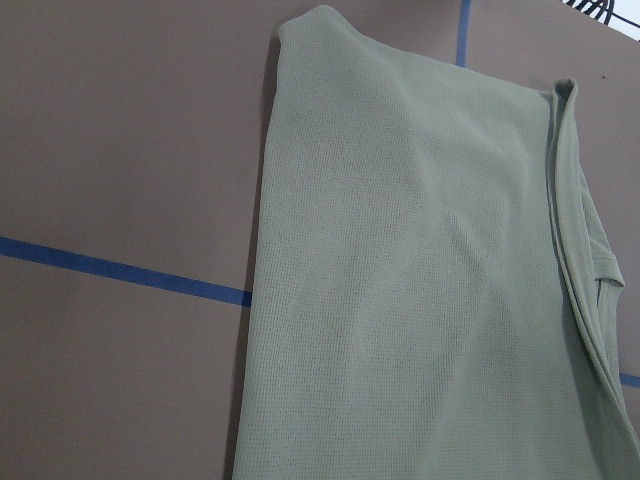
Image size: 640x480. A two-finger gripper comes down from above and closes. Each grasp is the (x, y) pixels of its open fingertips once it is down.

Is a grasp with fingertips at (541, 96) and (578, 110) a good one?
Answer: Yes

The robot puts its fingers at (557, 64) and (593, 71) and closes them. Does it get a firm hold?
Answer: No

